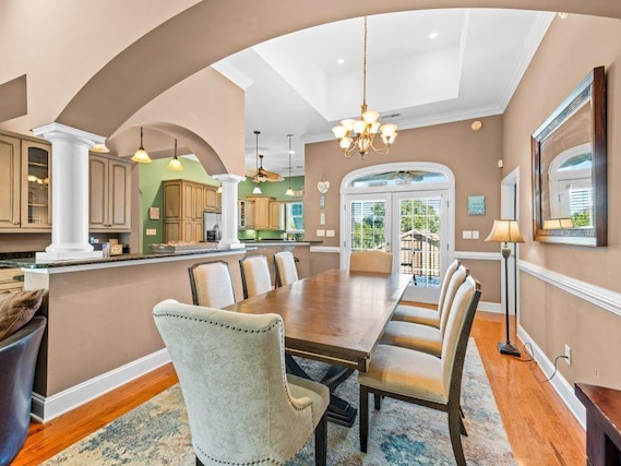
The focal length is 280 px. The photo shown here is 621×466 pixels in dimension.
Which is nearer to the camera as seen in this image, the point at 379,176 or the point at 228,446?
the point at 228,446

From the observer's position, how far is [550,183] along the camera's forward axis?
88.6 inches

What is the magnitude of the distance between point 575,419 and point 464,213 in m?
3.02

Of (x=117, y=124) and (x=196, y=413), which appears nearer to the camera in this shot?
(x=196, y=413)

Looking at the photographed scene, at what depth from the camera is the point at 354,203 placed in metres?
5.21

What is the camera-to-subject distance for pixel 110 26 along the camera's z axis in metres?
1.87

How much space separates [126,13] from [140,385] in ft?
8.66

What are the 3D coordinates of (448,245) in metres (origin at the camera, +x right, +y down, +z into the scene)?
(2.18, 0.19, 4.45)

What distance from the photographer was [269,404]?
0.97 m

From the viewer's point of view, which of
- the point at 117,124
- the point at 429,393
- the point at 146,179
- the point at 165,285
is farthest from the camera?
the point at 146,179

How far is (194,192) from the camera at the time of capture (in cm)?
656

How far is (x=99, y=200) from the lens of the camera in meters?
4.59

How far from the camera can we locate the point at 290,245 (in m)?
5.07

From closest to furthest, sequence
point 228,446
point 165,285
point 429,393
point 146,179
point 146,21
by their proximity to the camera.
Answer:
1. point 228,446
2. point 429,393
3. point 146,21
4. point 165,285
5. point 146,179

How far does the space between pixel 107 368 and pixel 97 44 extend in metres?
2.32

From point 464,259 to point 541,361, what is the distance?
2.08 meters

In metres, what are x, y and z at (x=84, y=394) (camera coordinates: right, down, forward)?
(-1.61, 1.15, 2.07)

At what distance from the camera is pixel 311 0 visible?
60.3 inches

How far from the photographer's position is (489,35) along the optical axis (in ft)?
8.57

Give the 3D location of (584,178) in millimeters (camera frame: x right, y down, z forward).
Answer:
(1749, -348, 1769)

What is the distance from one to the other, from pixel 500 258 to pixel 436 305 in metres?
1.20

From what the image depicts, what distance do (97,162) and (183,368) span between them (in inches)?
189

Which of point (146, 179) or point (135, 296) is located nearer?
point (135, 296)
